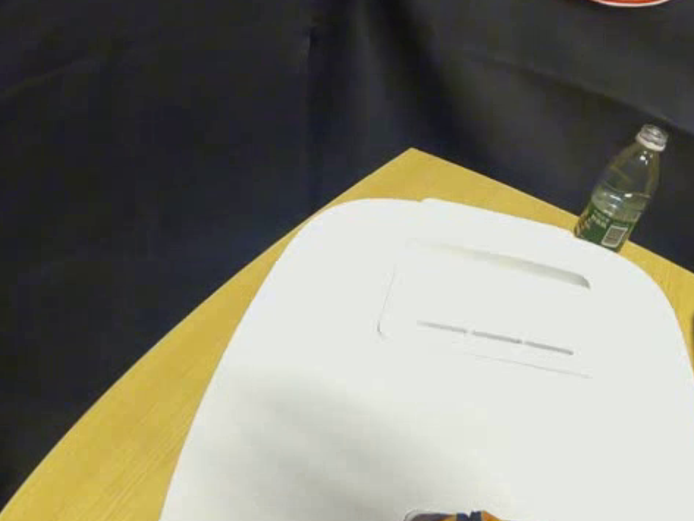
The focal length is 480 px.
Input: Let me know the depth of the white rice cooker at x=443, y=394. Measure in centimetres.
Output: 17.6 cm
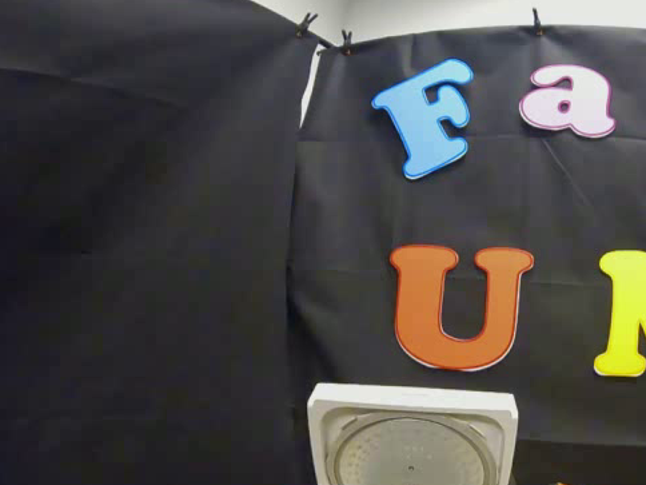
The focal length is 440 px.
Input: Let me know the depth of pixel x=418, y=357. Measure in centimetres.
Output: 85.8 cm
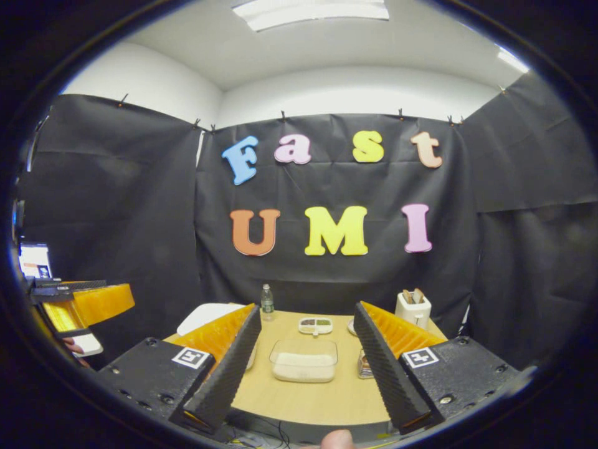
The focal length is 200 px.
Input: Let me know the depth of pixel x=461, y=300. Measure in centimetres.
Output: 87.0 cm
